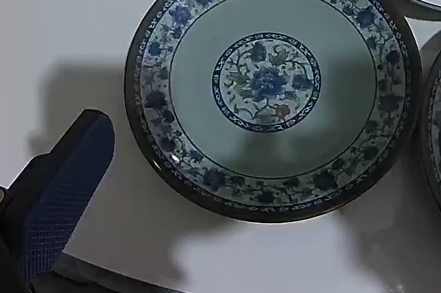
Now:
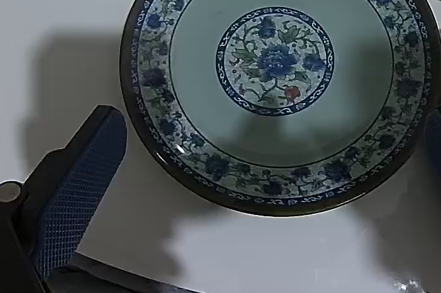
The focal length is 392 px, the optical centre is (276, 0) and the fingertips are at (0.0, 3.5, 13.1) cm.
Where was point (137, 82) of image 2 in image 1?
[140, 104]
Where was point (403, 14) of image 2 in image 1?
[384, 34]
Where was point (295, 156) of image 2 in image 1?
[286, 168]
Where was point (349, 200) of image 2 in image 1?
[335, 207]
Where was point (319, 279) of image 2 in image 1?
[312, 282]
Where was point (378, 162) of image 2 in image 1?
[362, 172]
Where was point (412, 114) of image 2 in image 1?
[394, 126]
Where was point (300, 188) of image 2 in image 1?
[290, 196]
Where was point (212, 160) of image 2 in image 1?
[210, 173]
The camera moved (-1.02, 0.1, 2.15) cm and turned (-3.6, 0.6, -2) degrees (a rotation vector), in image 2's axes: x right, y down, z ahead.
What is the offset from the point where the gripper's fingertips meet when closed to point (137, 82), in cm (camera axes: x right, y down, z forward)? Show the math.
Same point in image 1: (140, 104)
Lens distortion: too large to triangulate
Depth ~ 21.8 cm
Right of the camera ~ -8.2 cm
Down from the camera ~ 4.9 cm
From the fingertips = (right, down, depth) - fingertips = (-8.2, 4.9, 21.8) - (0.0, 3.5, 13.1) = (-8.2, 1.4, 8.7) cm
Would closing now pinch that exact spot? no
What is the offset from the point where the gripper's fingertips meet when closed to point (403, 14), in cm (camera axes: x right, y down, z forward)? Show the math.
Same point in image 1: (384, 34)
Lens distortion: small
Corrected for the turn = (384, 34) rotated by (3.6, -0.6, 2) degrees = (378, 13)
Parallax in x = 378 - 403 = -25 px
Pixels from centre = 378 - 276 = 102 px
Depth = (focal length * move right - pixels from centre * move ahead) / parallax = (392 * (-1.02) - 102 * 2.15) / (-25) = (-399.84 - 219.3) / (-25) = -619.14 / (-25) = 24.8 cm
Right of the camera ~ 8.4 cm
Down from the camera ~ 0.9 cm
From the fingertips = (right, down, depth) - fingertips = (8.4, 0.9, 24.8) - (0.0, 3.5, 13.1) = (8.4, -2.6, 11.7) cm
Would closing now pinch that exact spot? no
